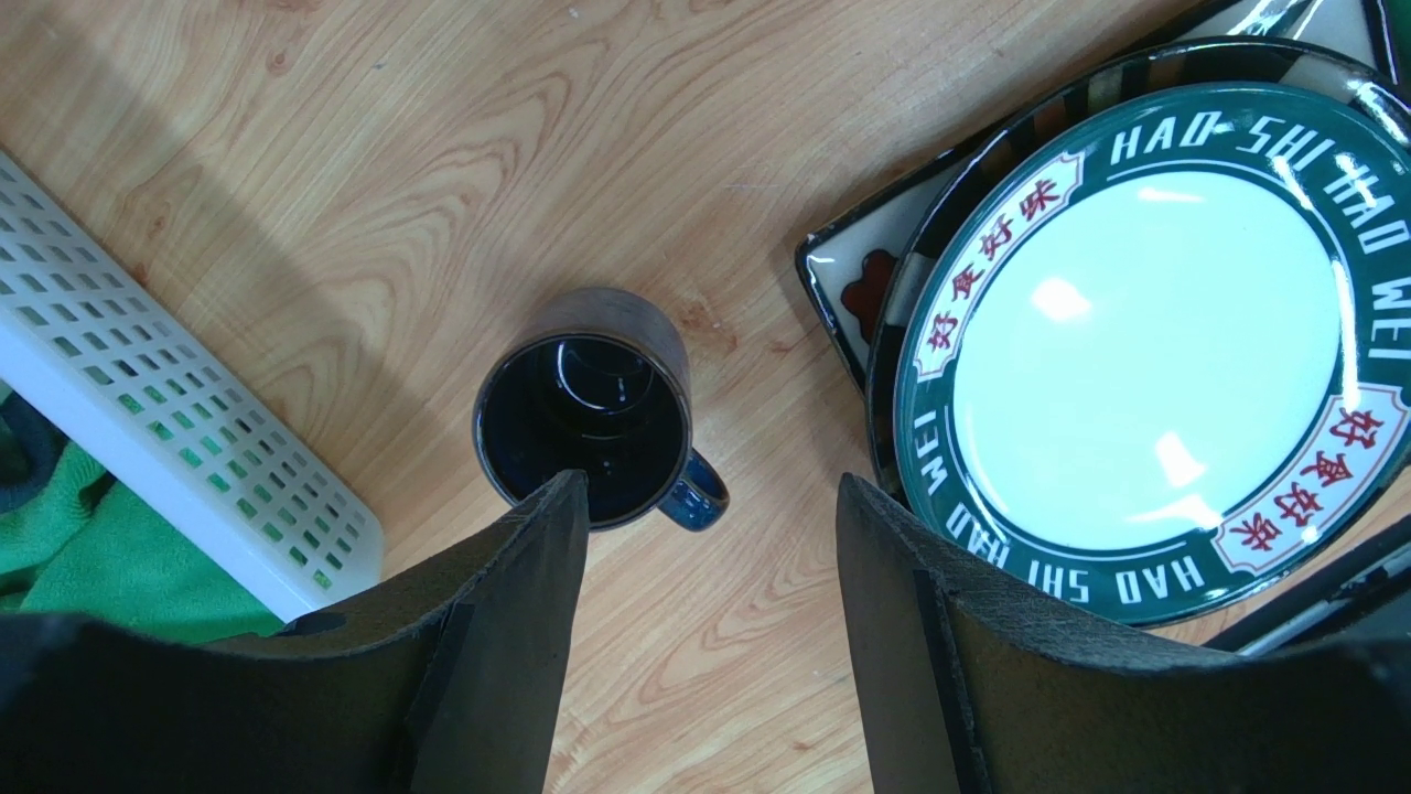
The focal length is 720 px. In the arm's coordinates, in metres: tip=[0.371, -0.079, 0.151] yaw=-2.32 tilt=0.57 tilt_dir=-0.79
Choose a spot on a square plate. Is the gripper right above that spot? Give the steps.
Square plate: at (841, 278)
Spot straight below the gripper: (704, 342)
Gap right in the picture ≈ 0.049 m
Gap up in the picture ≈ 0.028 m
Picture right, in the arm's axes = (cos(yaw), sin(yaw)) = (cos(-2.32), sin(-2.32)) = (-0.681, -0.732)
Picture up, in the arm's axes = (-sin(yaw), cos(yaw)) = (0.732, -0.681)
Move = gap right * picture right + gap up * picture up = 0.049 * (-0.681, -0.732) + 0.028 * (0.732, -0.681) = (-0.013, -0.055) m
Target = tip + move = (0.371, -0.079) + (-0.013, -0.055) = (0.358, -0.134) m
Length of the move = sqrt((-0.013)^2 + (-0.055)^2) = 0.057 m
Lined up (within 0.02 m)? 0.057 >= 0.02, so no
